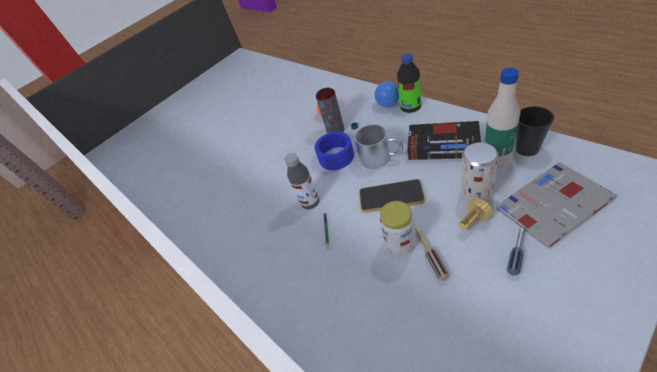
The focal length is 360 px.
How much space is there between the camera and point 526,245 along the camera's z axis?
681mm

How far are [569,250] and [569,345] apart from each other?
17.5cm

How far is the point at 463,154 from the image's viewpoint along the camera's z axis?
0.707 meters

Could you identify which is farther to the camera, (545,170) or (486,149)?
(545,170)

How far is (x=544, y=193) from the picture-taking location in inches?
28.91

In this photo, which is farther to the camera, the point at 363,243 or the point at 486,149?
the point at 363,243

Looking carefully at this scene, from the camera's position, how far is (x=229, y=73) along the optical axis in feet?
4.713

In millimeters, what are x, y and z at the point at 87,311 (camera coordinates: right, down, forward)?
(-1088, 570, 1619)

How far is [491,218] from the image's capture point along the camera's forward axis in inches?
29.00

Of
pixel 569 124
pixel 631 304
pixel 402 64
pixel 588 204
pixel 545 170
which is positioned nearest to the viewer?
pixel 631 304

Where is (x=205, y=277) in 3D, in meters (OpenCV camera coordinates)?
(-0.144, 0.106, 0.419)

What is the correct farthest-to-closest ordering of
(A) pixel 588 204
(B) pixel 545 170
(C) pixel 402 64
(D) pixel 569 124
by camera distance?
(D) pixel 569 124 → (C) pixel 402 64 → (B) pixel 545 170 → (A) pixel 588 204

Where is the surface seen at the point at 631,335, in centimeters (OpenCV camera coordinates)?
(46.5, 22.9, 54.9)

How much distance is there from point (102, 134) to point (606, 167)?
151.6cm

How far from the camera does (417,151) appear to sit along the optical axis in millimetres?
869

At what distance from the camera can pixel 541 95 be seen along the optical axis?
6.041 ft

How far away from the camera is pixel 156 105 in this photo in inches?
55.26

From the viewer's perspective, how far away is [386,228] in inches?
26.58

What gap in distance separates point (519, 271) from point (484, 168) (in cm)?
19.6

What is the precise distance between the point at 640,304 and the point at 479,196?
30.3 cm

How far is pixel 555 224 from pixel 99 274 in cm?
192.0

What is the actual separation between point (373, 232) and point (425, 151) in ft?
0.797

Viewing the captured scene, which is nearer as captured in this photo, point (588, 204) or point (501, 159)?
point (588, 204)
